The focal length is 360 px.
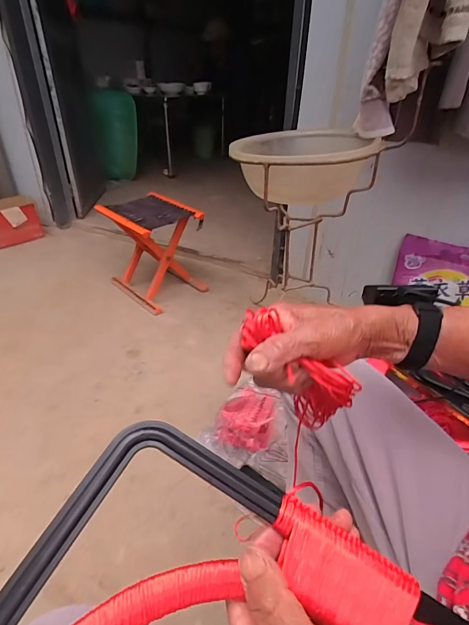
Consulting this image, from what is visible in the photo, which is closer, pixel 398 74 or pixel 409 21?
pixel 409 21

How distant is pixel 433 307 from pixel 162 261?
1095 millimetres

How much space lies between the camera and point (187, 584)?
196mm

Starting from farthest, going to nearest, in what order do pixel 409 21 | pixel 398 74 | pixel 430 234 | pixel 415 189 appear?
pixel 430 234 > pixel 415 189 > pixel 398 74 > pixel 409 21

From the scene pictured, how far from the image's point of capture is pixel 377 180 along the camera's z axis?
35.70 inches

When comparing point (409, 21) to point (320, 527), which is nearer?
point (320, 527)

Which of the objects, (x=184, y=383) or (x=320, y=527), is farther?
(x=184, y=383)

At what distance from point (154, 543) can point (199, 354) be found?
0.55 m

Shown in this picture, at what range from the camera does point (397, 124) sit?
816mm

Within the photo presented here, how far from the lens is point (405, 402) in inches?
18.68

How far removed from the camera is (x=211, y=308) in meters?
1.36

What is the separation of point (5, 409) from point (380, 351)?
97.4cm

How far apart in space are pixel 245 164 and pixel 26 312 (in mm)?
1044

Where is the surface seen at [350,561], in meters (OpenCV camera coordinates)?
(0.072, 0.154, 0.222)

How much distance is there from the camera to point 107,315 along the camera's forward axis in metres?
1.28

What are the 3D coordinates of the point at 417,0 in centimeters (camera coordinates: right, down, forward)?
(27.6, -47.0, 54.0)

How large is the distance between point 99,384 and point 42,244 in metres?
1.17

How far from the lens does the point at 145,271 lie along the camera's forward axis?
1.57m

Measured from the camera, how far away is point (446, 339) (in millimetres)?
338

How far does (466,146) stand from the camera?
0.83 metres

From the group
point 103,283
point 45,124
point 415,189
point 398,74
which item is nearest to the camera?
point 398,74

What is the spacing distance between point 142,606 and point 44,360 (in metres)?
1.06

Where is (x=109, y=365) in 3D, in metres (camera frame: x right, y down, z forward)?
(-0.382, 0.160, 1.091)
